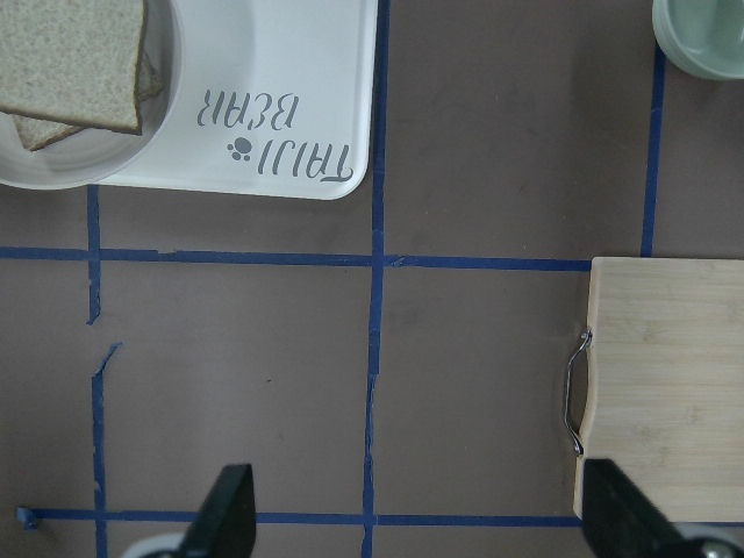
Q: in the gripper frame, how should the end effector translate to align with the bread seen at x=68, y=51 in centimetres?
left by 22.0 centimetres, up by 19.3 centimetres
How much does the wrist need to advance for the fingertips to be even with the bread seen at x=68, y=51 in centimetres?
around 22.1 centimetres
